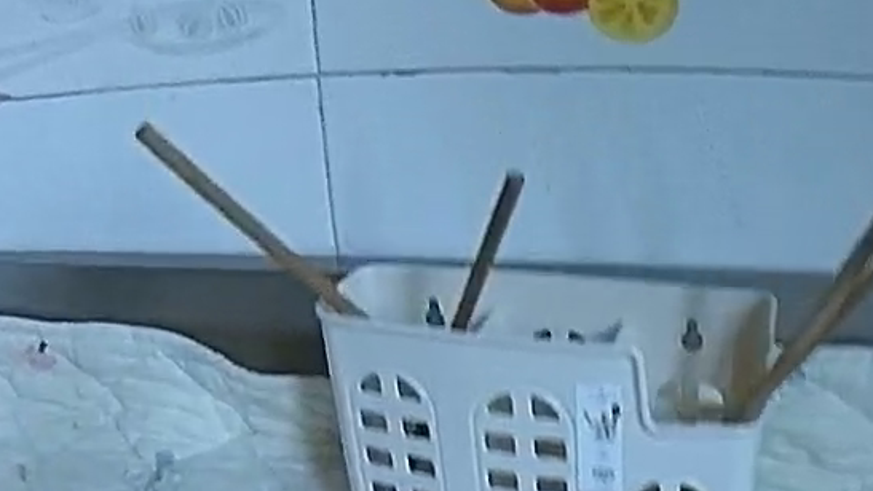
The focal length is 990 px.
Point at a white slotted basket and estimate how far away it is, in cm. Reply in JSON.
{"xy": [556, 424], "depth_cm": 40.7}
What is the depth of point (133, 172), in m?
0.573
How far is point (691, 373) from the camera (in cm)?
44.9
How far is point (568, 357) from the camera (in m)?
0.392
